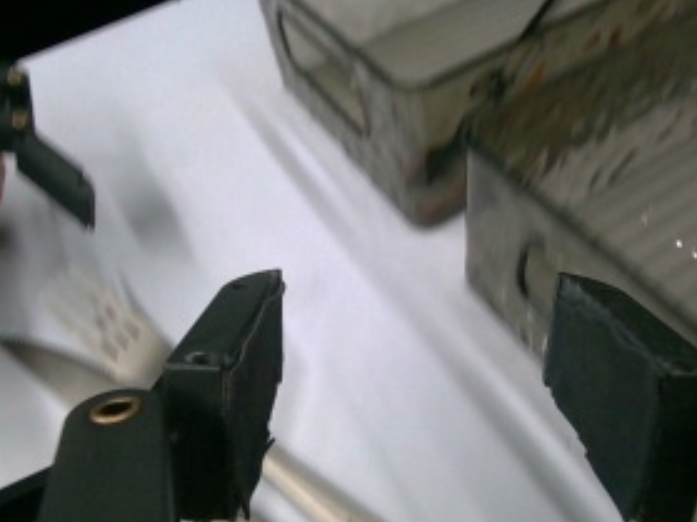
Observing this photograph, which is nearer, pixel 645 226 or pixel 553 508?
pixel 553 508

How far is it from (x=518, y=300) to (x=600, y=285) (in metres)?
0.098

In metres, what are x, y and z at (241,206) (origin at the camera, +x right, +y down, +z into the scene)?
(-0.054, -0.027, 0.274)

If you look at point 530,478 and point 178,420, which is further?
point 530,478

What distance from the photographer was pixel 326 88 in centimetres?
25.8

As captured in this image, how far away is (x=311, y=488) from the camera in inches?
7.15

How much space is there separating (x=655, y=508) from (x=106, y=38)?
1.441 ft

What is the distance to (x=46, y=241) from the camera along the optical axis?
0.927 ft

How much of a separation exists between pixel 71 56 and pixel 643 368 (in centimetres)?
43.0

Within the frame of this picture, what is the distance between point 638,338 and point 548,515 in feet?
0.389

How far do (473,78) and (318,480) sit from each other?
150 mm

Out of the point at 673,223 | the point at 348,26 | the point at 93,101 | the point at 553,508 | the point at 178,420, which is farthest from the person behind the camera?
the point at 93,101

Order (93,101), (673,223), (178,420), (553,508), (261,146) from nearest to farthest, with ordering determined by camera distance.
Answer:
(178,420)
(553,508)
(673,223)
(261,146)
(93,101)

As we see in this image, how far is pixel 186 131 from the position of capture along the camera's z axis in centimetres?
31.9

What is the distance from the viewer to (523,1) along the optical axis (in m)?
0.340

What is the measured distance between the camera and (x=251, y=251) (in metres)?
0.254

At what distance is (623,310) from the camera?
8.0 centimetres

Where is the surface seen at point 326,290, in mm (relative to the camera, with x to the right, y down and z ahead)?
(-9, 13, 233)

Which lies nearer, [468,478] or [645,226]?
[468,478]

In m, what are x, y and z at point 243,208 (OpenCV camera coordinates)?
(-0.052, -0.026, 0.273)

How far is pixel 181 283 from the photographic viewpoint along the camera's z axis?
0.820 ft

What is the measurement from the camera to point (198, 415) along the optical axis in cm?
6.7

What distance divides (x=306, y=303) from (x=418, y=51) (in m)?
0.182
